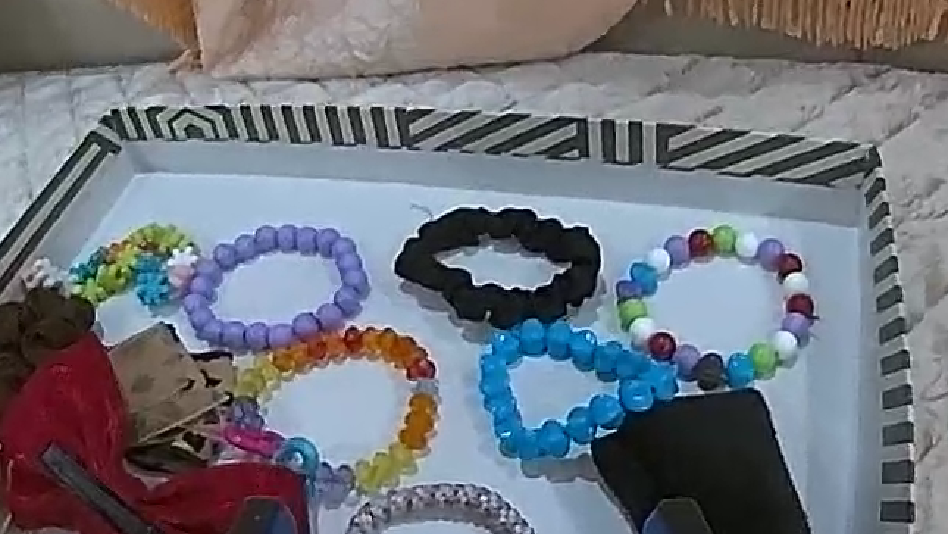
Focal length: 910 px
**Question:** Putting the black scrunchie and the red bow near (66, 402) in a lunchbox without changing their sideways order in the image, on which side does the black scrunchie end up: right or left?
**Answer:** right

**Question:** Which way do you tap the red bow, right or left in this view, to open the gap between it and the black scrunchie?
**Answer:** left

